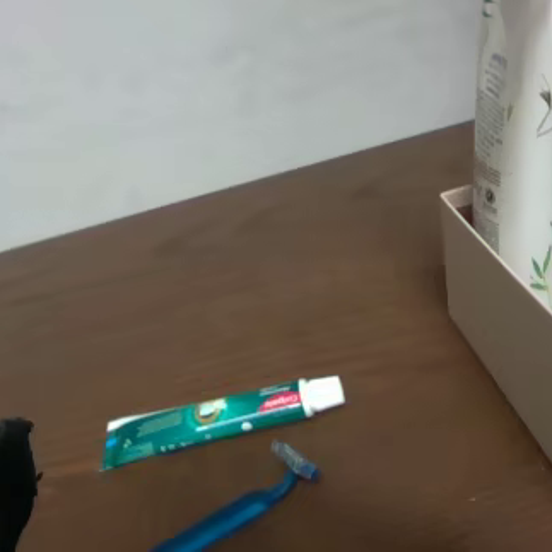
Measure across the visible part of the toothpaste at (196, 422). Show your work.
Physical span ≈ 14.3 cm
Edge pixels: (106, 446), (341, 385)
Span in the image = √((341 - 106)² + (446 - 385)²) = 243 px
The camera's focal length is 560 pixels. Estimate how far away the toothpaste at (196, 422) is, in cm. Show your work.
Depth = focal length × physical span / span in the image = 560 × 14.3 / 243 = 33.0 cm
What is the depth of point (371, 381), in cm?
33.5
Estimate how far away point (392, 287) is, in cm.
40.8
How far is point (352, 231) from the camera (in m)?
0.486
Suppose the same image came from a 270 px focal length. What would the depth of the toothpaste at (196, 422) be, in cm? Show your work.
Depth = focal length × physical span / span in the image = 270 × 14.3 / 243 = 15.9 cm
